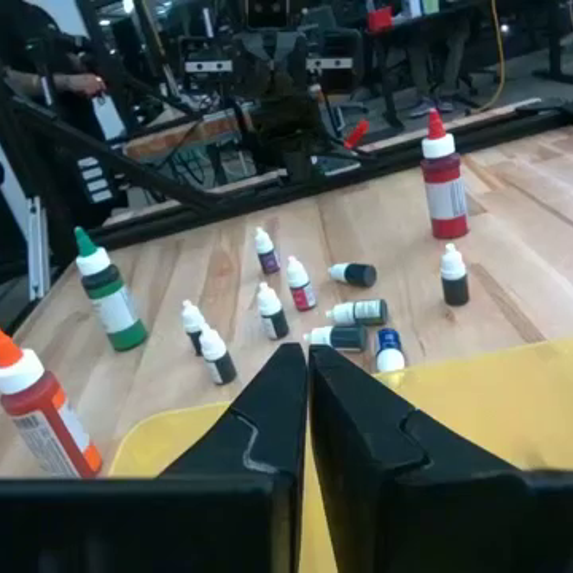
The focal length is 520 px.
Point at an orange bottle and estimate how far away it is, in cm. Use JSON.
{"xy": [35, 405], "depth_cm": 30.8}
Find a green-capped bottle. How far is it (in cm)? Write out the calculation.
Position in the image: (105, 288)
Opposite edges: (78, 228), (132, 347)
Apparent size = √((132 - 78)² + (347 - 228)²) = 131 px
True size ≈ 11.8 cm
Depth = focal length × true size / apparent size = 520 × 11.8 / 131 = 46.8 cm
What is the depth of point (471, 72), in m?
4.530
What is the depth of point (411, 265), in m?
0.474
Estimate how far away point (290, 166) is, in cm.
72.2
